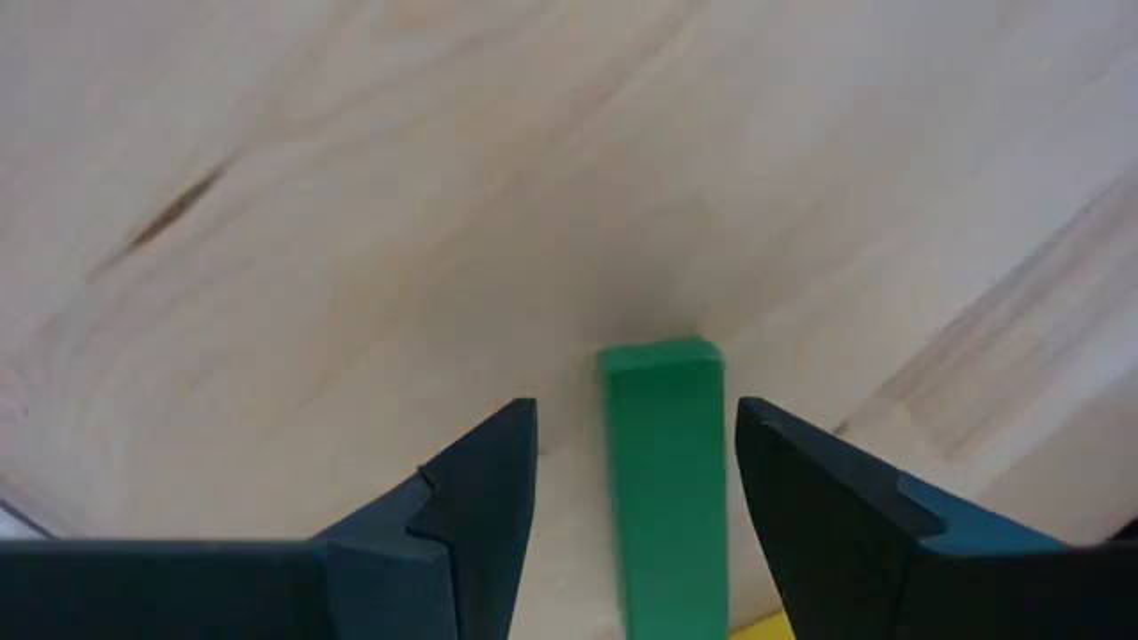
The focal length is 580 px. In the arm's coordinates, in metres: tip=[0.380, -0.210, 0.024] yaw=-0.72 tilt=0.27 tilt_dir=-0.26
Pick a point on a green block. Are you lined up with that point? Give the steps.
Green block: pixel (662, 466)
Spot straight below the gripper: (607, 402)
Error right in the image ≈ 0.013 m
Error up in the image ≈ -0.016 m
Image right, in the arm's axes = (cos(yaw), sin(yaw)) = (cos(-0.72), sin(-0.72)) = (0.752, -0.659)
Image up, in the arm's axes = (-sin(yaw), cos(yaw)) = (0.659, 0.752)
Move = error right * image right + error up * image up = 0.013 * (0.752, -0.659) + (-0.016) * (0.659, 0.752) = (-0.001, -0.021) m
Goal = tip + move = (0.380, -0.210) + (-0.001, -0.021) = (0.379, -0.231) m
Length of the move = sqrt((-0.001)^2 + (-0.021)^2) = 0.021 m
Lined up (within 0.02 m)? 0.021 >= 0.02, so no
